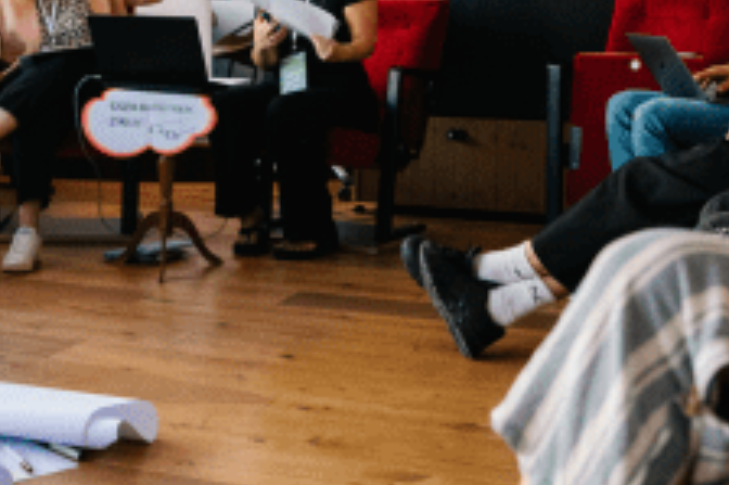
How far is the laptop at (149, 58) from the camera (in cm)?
392.2
